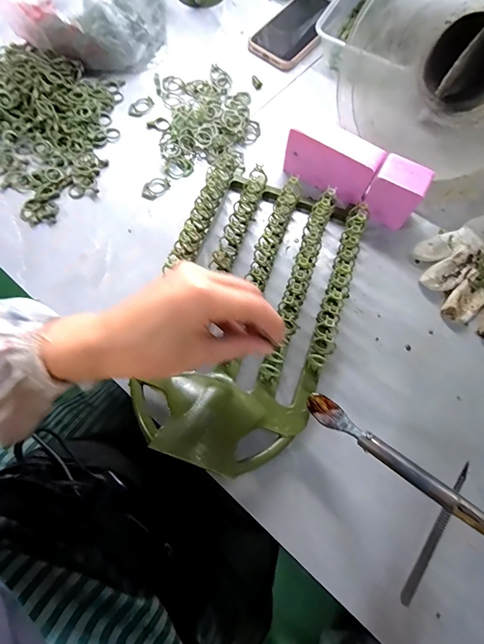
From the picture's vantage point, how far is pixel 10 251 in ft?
1.365

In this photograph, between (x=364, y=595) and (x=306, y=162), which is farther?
(x=306, y=162)

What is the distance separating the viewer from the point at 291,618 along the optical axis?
93.9 centimetres

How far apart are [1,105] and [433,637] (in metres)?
0.739

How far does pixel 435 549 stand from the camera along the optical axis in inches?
13.29

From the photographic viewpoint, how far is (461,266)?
16.50 inches

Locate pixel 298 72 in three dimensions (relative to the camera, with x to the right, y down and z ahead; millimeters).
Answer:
(82, -361, 512)

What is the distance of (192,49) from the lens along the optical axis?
0.518 meters

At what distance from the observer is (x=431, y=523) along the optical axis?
34.3 centimetres

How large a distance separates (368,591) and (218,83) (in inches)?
24.67

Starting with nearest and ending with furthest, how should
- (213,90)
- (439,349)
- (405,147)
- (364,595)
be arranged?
(364,595), (439,349), (405,147), (213,90)

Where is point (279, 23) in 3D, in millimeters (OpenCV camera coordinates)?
(63, -496, 590)

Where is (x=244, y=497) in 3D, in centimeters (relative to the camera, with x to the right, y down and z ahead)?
(0.2, 17.2, 34.6)

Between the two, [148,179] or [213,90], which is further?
[213,90]

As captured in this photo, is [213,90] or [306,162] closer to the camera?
[306,162]

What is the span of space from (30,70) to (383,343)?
55.3cm

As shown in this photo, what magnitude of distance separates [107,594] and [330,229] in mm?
430

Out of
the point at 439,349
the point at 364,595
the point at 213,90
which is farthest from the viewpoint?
the point at 213,90

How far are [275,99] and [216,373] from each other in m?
0.403

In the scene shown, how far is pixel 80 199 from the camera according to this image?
1.450 ft

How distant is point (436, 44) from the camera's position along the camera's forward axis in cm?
43.6

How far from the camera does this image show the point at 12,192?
0.442 meters

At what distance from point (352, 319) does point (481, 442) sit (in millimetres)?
181
